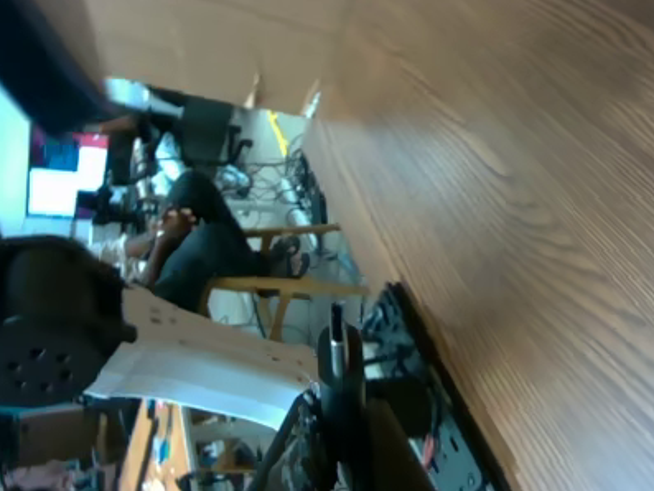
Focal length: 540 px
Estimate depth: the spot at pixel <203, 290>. about 1.668 metres
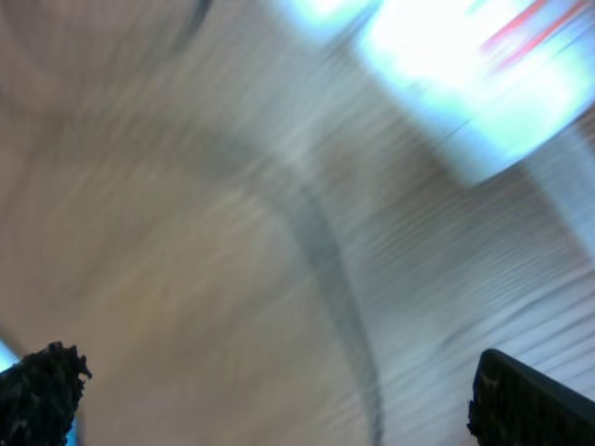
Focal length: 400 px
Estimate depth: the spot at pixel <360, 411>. about 0.295 metres
